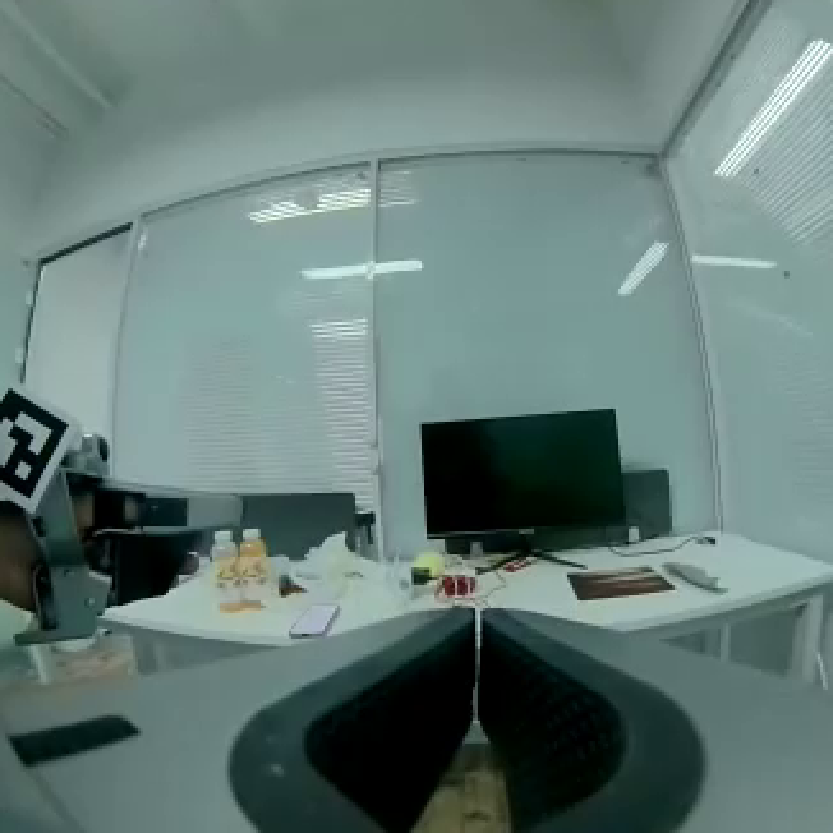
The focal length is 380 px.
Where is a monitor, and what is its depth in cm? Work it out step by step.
Pixel: (522, 476)
Edges: (425, 481), (621, 468)
Span in pixels = sqrt((621 - 425)^2 + (481 - 468)^2) = 196 px
Real span ≈ 61.5 cm
Distance from the camera = focal length * real span / span in pixels = 380 * 61.5 / 196 = 119.2 cm
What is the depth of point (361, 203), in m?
1.462
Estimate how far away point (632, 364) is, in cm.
137.3
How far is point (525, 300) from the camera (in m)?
1.402
